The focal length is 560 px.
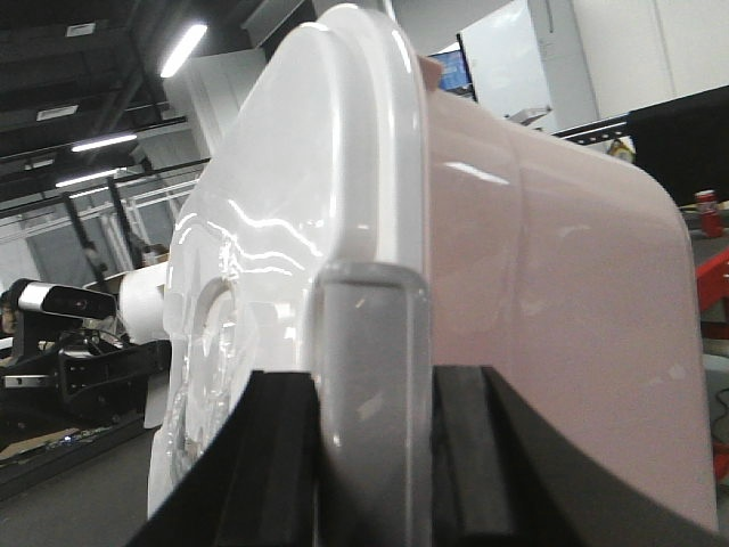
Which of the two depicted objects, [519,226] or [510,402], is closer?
[510,402]

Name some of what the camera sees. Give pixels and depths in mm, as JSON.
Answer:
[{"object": "white bin", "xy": [537, 285], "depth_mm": 181}]

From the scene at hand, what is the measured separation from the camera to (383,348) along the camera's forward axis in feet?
0.34

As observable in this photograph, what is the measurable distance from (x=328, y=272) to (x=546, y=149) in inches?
4.73

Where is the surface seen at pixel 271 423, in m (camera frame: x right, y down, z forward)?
(-0.016, 0.028, 0.092)

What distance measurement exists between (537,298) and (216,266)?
0.11 metres

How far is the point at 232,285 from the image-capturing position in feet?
0.62

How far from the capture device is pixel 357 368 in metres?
0.10

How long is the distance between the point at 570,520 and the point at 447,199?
0.331ft

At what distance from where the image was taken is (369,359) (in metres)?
0.10

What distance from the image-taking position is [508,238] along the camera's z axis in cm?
17.4

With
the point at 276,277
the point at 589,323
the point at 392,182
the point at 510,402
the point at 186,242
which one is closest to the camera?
the point at 510,402

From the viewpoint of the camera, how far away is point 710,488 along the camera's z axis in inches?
9.08

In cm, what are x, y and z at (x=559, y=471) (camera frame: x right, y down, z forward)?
(2.6, 3.0, 7.8)

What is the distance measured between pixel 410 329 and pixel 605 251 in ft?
0.42

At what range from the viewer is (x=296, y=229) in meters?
0.15

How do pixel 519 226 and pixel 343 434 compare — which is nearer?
pixel 343 434

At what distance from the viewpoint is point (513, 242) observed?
175 mm
